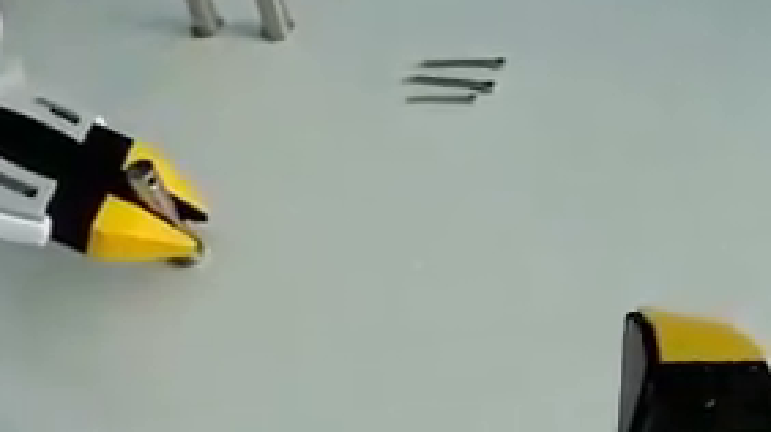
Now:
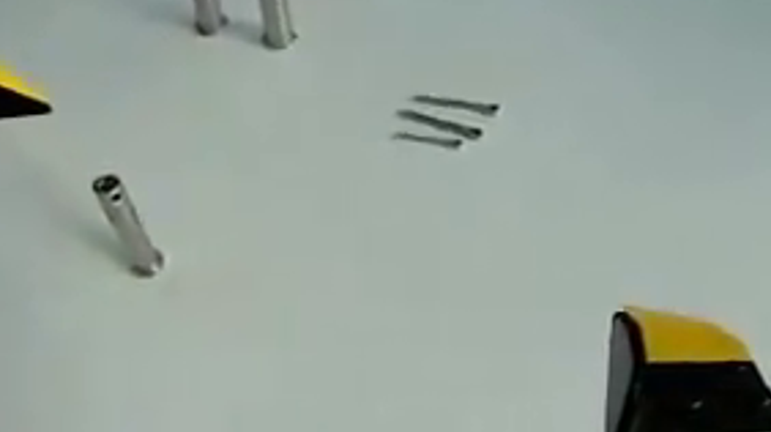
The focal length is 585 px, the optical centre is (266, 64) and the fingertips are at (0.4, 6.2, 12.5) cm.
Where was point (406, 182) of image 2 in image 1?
[421, 145]
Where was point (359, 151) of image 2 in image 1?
[372, 121]
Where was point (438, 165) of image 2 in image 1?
[451, 123]
